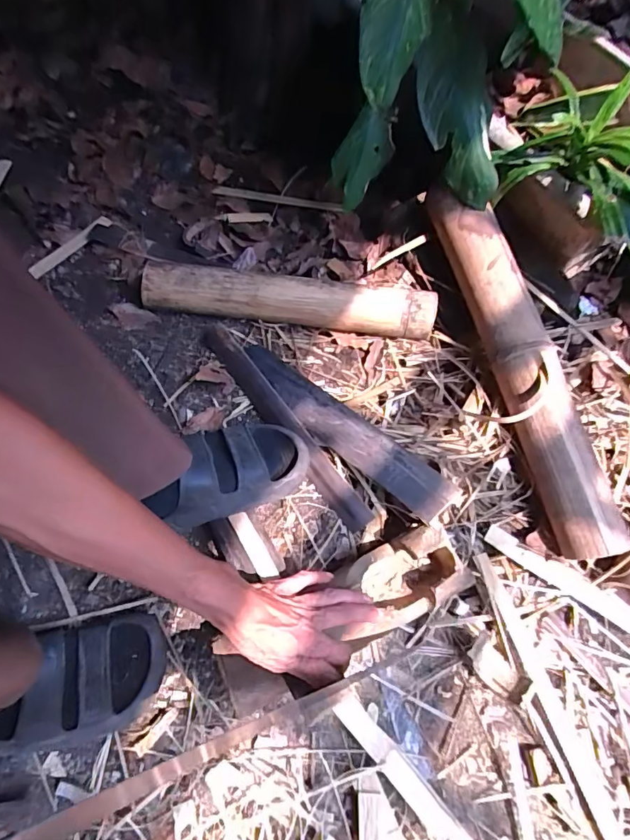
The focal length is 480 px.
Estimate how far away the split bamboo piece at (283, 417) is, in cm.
65.0
